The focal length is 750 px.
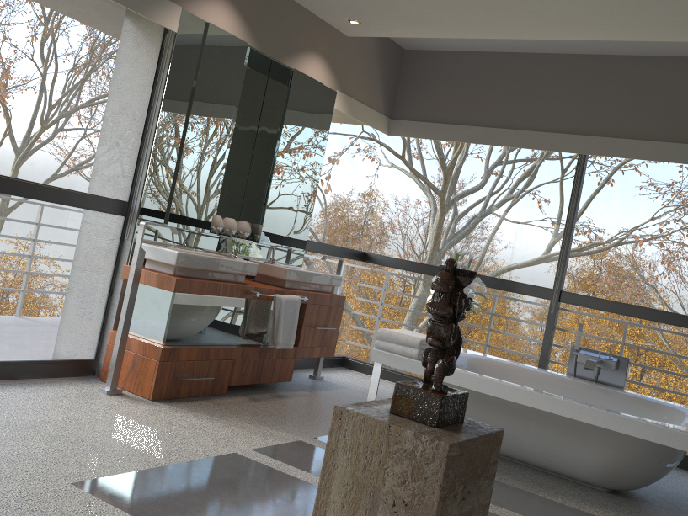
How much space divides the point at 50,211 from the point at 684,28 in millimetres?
4538

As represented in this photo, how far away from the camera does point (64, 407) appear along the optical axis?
149 inches

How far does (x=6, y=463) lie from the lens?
9.44ft

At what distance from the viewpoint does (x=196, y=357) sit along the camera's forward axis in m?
4.52

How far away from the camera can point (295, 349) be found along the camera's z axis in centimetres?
537

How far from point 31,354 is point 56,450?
4.83 metres

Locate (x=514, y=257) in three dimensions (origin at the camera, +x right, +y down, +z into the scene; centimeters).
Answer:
(184, -1, 803)

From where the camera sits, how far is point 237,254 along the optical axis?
5001mm

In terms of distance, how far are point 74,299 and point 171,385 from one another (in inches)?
151

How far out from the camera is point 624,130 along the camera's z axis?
18.9 feet

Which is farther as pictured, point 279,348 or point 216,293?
point 279,348

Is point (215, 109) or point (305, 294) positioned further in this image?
point (305, 294)

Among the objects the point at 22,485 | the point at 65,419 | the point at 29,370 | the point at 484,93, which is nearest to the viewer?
the point at 22,485

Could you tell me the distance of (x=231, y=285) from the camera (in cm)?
467

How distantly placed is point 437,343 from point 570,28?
381 centimetres

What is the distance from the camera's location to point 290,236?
584cm

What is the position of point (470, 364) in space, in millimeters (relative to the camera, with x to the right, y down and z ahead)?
(890, 752, 5283)

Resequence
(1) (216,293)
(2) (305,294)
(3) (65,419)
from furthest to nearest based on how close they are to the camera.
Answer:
(2) (305,294)
(1) (216,293)
(3) (65,419)

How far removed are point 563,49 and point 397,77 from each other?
5.09 ft

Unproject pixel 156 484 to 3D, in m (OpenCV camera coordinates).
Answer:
(-0.74, 0.89, 2.97)

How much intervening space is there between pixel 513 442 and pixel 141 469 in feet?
7.38

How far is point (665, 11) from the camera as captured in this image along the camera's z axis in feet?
14.0

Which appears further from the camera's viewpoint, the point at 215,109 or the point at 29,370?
the point at 215,109
